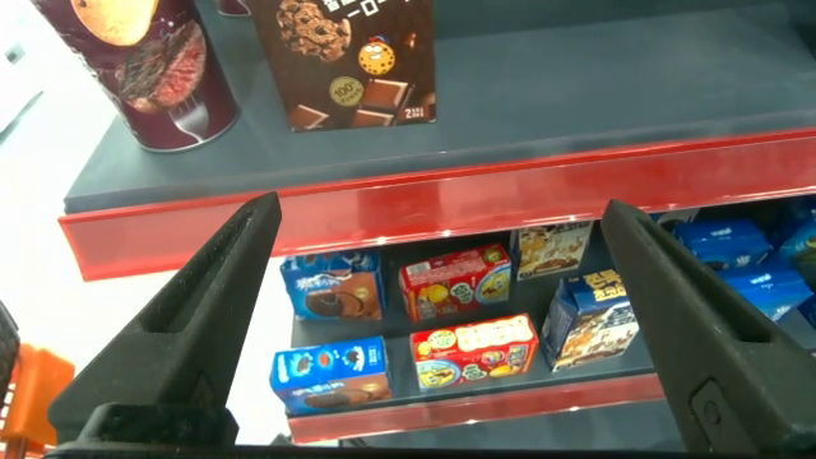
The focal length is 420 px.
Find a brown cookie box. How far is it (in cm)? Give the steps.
Pixel: (347, 89)
Edges: (270, 65), (434, 62)
Size in pixels = sqrt((434 - 270)^2 + (65 - 62)^2) = 164 px
Actual size ≈ 8.6 cm
Depth = focal length * actual size / size in pixels = 420 * 8.6 / 164 = 22.0 cm
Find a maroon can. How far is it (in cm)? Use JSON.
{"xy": [137, 38], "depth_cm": 20.2}
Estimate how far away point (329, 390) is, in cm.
47.9
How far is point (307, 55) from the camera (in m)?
0.213
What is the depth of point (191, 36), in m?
0.217
